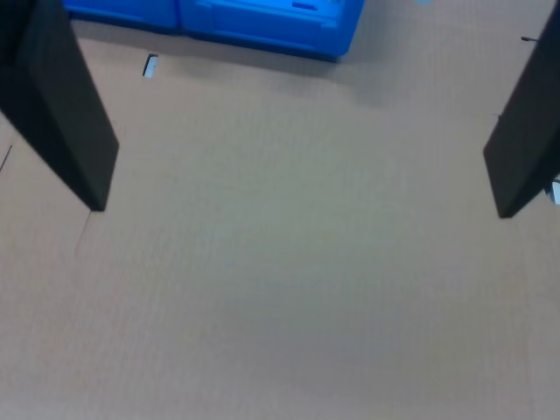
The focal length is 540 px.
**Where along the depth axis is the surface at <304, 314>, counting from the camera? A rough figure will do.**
374 mm

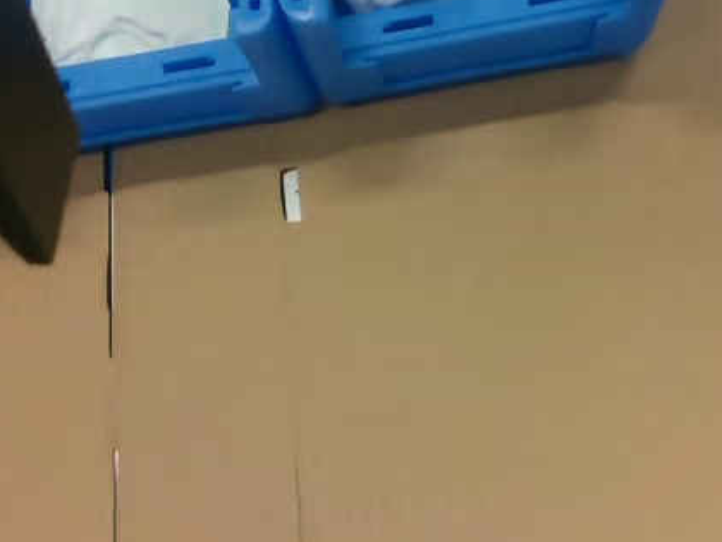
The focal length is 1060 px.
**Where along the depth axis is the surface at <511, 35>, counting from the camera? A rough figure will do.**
431 mm

